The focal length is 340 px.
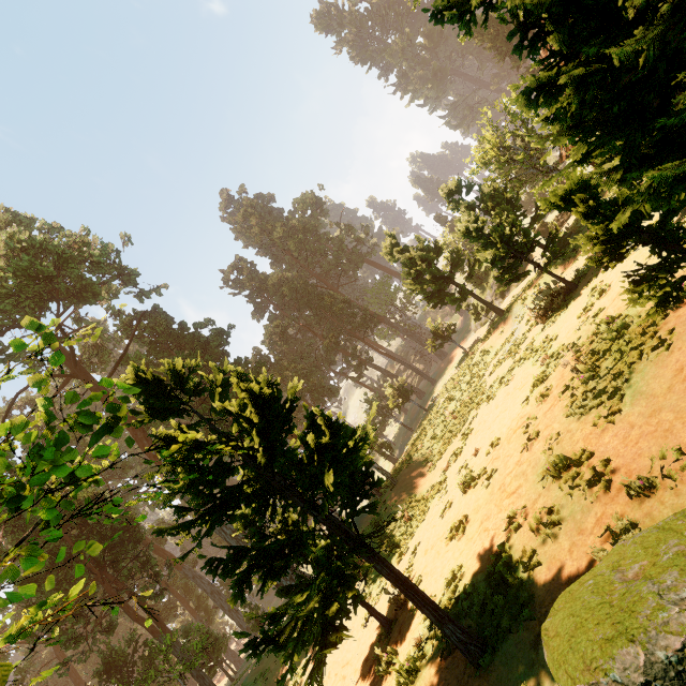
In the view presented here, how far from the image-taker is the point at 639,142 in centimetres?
327

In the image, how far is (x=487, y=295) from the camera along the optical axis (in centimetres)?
3900

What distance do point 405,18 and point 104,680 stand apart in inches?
4509

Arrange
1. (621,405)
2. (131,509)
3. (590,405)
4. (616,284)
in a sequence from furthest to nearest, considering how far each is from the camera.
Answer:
(131,509) > (616,284) > (590,405) > (621,405)

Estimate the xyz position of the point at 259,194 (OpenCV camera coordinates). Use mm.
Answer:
(-16877, -30162, 69688)

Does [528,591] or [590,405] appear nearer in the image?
[528,591]

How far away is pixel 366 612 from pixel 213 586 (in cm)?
2978

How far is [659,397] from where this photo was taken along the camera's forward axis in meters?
6.18

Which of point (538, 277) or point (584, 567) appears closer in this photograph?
point (584, 567)

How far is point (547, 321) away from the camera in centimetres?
1658

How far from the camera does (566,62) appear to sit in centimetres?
281

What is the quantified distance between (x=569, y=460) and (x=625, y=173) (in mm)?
6064

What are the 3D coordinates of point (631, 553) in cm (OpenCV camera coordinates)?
(333, 243, 396)

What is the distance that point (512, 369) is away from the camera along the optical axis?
16.5 meters

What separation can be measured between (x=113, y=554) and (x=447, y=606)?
104 ft

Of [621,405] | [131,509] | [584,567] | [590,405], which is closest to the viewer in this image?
[584,567]

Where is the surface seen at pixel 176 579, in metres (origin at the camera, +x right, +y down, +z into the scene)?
(-22.66, 32.13, 46.62)

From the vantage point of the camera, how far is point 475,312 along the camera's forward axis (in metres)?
35.2

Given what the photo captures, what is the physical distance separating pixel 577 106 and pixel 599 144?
465 mm

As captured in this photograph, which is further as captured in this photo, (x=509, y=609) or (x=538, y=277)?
(x=538, y=277)

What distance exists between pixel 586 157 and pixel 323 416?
5199mm

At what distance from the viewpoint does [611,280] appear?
12.3 meters

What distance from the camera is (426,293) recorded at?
28.8 m
